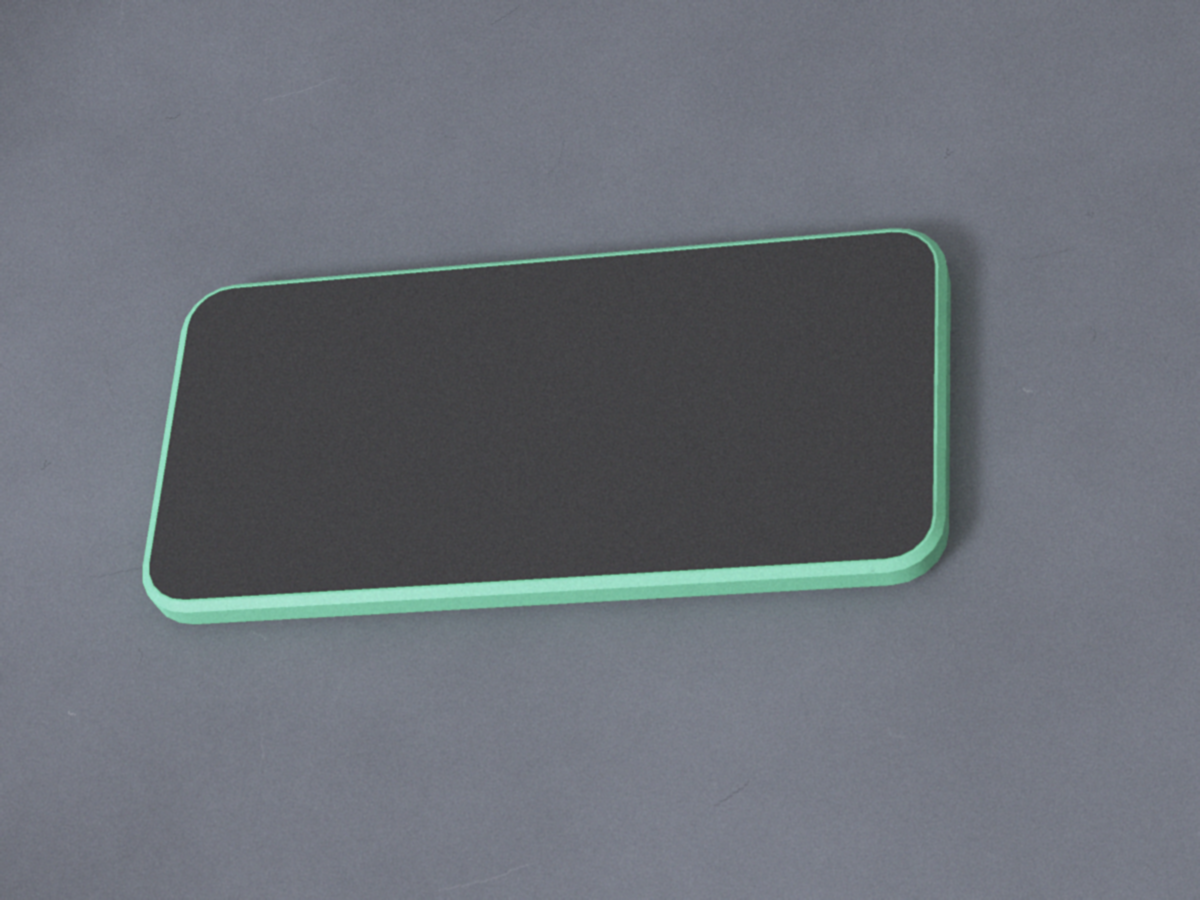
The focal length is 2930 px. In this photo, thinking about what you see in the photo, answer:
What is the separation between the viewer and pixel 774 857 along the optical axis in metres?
0.528

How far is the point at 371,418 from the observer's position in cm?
58.9

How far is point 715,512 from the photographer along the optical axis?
1.831 feet

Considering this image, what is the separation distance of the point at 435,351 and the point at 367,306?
20 mm

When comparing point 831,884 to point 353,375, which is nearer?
point 831,884

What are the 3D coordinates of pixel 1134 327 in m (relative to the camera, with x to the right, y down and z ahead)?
(0.103, -0.024, 0.566)

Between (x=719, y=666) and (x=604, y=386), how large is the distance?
6.4cm

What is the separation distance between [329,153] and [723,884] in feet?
0.650

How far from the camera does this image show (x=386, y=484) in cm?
58.0

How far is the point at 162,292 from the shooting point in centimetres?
62.9

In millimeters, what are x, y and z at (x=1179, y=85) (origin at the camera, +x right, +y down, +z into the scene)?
(117, -74, 593)

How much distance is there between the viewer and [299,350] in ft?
1.975

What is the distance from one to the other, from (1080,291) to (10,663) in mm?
226

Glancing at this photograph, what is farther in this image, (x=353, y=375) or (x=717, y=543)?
(x=353, y=375)

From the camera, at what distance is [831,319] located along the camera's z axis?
1.883 ft

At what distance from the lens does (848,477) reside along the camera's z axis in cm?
55.5

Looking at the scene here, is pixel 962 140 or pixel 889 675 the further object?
pixel 962 140
